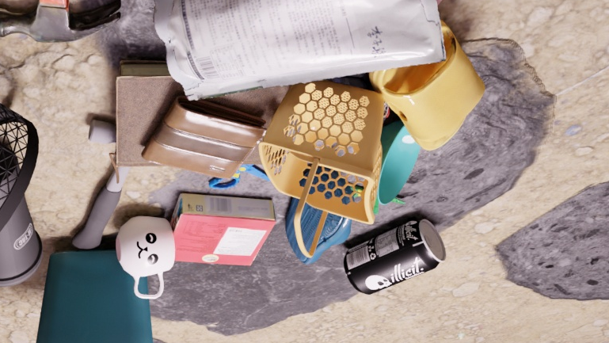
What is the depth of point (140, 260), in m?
1.036
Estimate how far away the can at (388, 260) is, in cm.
115.7
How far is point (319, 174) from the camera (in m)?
0.744
